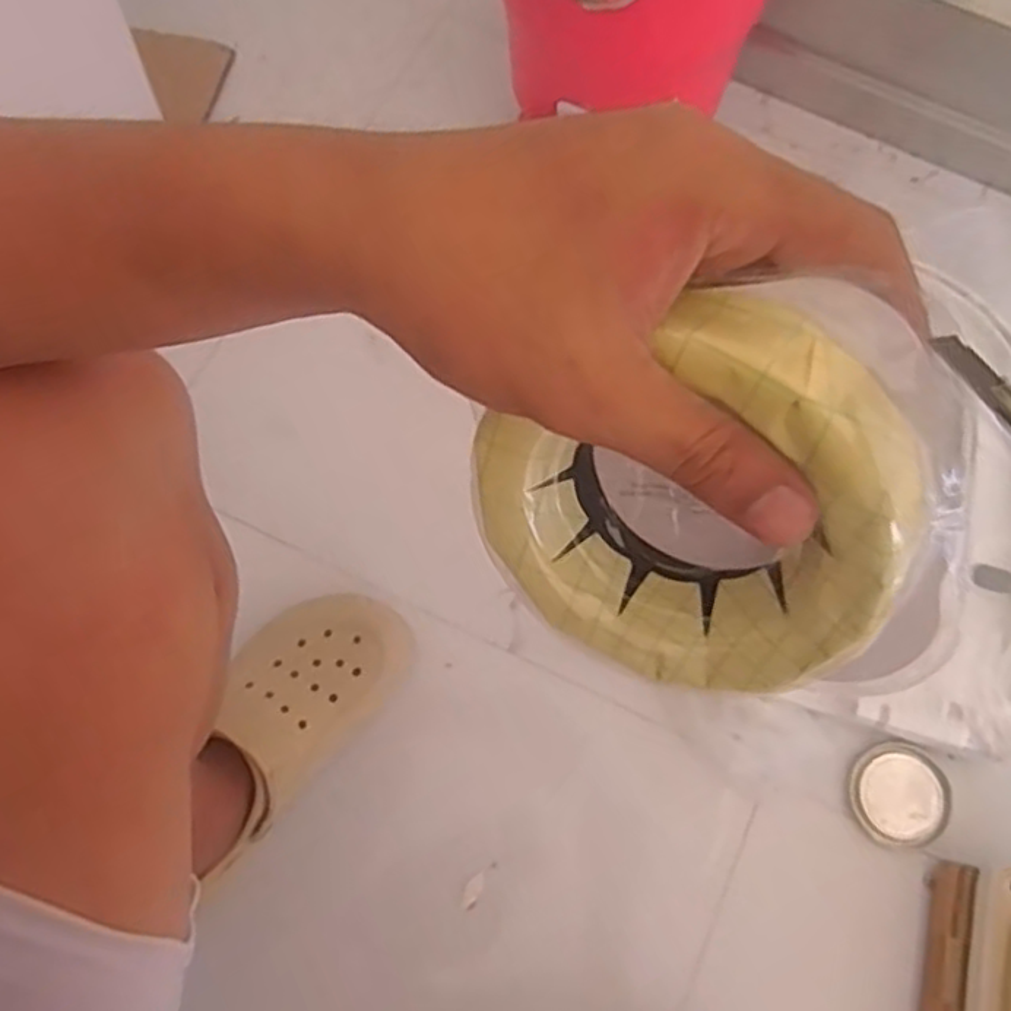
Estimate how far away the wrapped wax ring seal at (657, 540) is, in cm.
25.3
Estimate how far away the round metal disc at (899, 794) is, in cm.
68.7
